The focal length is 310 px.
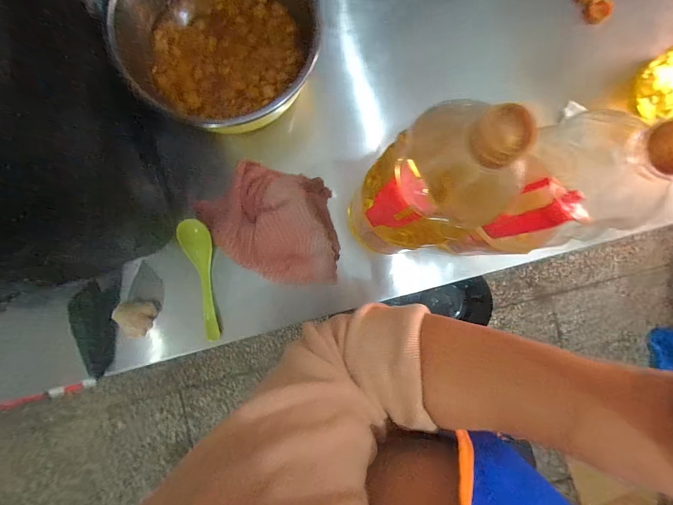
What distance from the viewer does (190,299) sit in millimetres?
505

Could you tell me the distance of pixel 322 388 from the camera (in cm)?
21.3

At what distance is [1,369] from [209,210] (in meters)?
0.569

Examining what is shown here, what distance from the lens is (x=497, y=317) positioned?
138.9 centimetres

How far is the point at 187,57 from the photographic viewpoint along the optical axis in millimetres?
444

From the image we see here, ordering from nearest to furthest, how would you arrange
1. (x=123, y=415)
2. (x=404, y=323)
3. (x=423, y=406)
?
(x=423, y=406) < (x=404, y=323) < (x=123, y=415)

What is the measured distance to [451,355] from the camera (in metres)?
0.200

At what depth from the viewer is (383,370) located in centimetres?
21.0

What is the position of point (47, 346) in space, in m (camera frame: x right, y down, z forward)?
(-0.683, 0.223, 0.740)

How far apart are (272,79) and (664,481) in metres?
0.515

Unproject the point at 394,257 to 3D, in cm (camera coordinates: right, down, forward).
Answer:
(22.8, 2.1, 123.7)

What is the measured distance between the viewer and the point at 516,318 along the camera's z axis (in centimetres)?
139.1

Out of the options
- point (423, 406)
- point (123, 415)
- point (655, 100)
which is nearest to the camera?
point (423, 406)

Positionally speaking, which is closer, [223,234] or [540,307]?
[223,234]

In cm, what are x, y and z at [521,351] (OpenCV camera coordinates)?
(11.1, 6.0, 18.8)

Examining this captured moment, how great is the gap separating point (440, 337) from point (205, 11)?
1.725 feet

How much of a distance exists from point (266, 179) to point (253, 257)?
0.377ft

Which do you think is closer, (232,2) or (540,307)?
(232,2)

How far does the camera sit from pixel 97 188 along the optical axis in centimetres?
29.8

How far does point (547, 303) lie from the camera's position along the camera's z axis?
4.700ft

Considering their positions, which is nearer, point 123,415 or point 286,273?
point 286,273

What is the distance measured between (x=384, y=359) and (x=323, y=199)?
27.8 centimetres

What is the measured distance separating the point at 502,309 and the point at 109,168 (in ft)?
4.884
